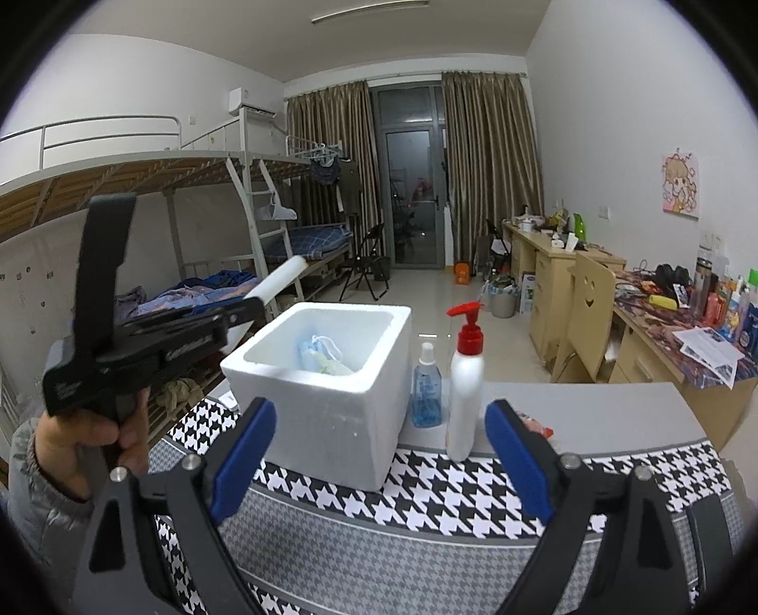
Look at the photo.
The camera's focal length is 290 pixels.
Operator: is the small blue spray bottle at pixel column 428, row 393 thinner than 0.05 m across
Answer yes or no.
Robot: Yes.
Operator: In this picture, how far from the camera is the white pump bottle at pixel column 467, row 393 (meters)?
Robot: 0.284 m.
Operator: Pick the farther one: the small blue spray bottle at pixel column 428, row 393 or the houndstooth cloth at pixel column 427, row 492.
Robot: The small blue spray bottle.
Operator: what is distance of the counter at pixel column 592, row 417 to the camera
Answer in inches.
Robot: 13.6 in.
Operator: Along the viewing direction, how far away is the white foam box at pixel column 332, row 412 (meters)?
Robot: 0.246 m.
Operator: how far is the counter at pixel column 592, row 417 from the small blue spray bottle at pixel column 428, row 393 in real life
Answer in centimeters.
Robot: 27.5 cm.
